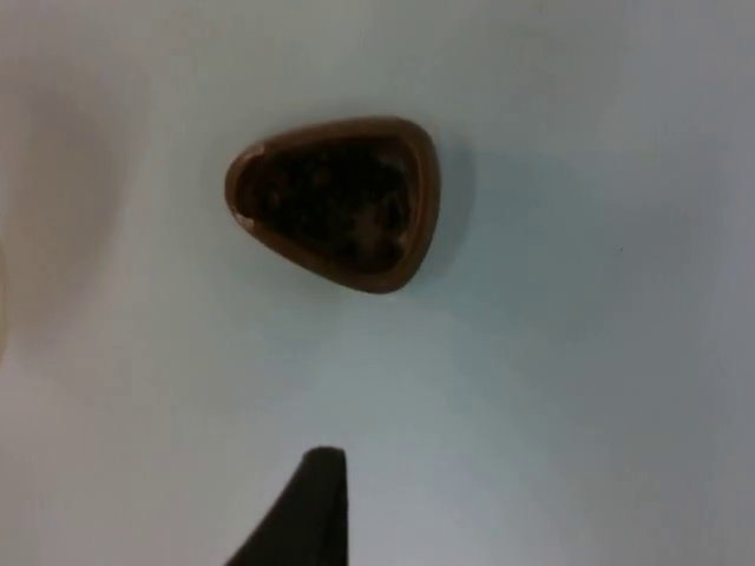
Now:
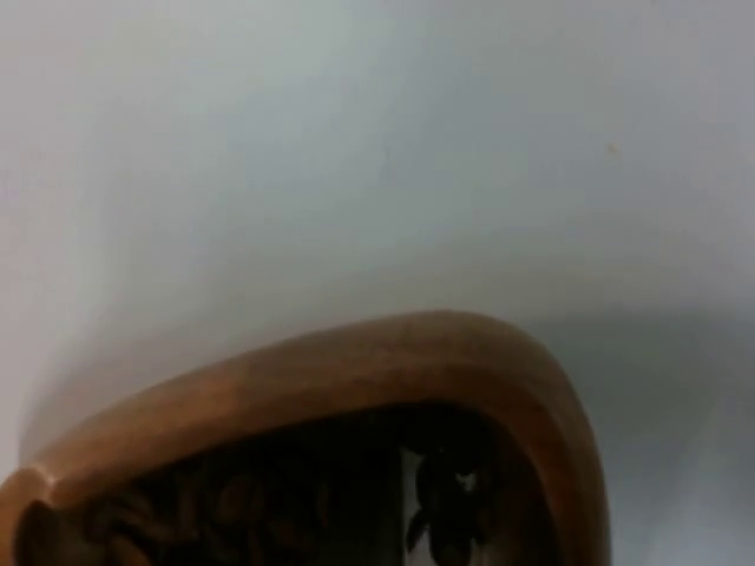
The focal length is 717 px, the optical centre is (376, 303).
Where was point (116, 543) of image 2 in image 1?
[270, 189]
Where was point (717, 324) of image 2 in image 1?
[495, 154]
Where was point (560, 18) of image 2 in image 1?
[456, 40]
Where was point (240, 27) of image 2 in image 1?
[350, 26]
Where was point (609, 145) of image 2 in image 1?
[466, 85]
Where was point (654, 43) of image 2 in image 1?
[485, 53]
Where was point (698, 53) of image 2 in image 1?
[499, 59]
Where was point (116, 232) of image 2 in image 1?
[291, 88]
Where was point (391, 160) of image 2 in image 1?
[392, 78]
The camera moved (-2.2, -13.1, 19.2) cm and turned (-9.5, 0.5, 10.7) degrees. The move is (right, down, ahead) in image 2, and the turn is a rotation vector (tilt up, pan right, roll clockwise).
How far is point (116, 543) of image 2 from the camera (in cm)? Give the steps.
Same point in image 1: (270, 189)
Lens distortion: small
Corrected for the turn = (270, 189) rotated by (9.5, -0.5, -10.7) degrees = (228, 87)
Shift in y = 87 − 543 = -456 px
Pixels from centre = 87 − 303 = -216 px
Depth = (focal length × move down − pixels from centre × move ahead) ÷ shift = (717 × (-13.1) − (-216) × 19.2) ÷ (-456) = (-9392.7 − (-4147.2)) ÷ (-456) = -5245.5 ÷ (-456) = 11.5 cm
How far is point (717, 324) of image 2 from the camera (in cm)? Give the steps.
Same point in image 1: (495, 154)
Lens distortion: small
Corrected for the turn = (495, 154) rotated by (9.5, -0.5, -10.7) degrees = (452, 5)
Shift in y = 5 − 324 = -319 px
Pixels from centre = 5 − 303 = -298 px
Depth = (focal length × move down − pixels from centre × move ahead) ÷ shift = (717 × (-13.1) − (-298) × 19.2) ÷ (-319) = (-9392.7 − (-5721.6)) ÷ (-319) = -3671.1 ÷ (-319) = 11.5 cm
